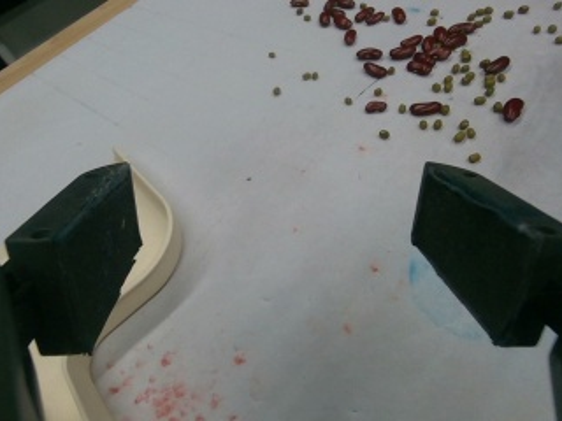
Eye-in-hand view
Question: How far away does the beans @ (418, 53) sit from the point where this was shot? [mm] No need to be exact. Leave out the unit.
Answer: 242

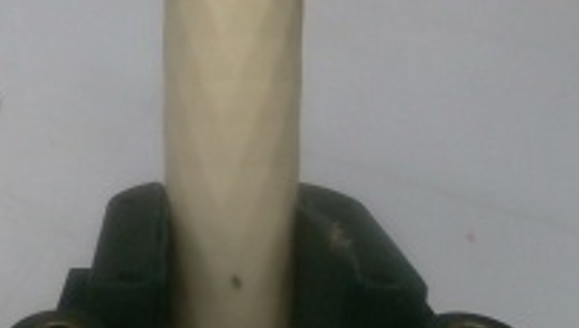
Question: How far away does pixel (112, 61) sit from the point where this was shot? [mm] No need to be exact. Leave out the unit.
Answer: 281

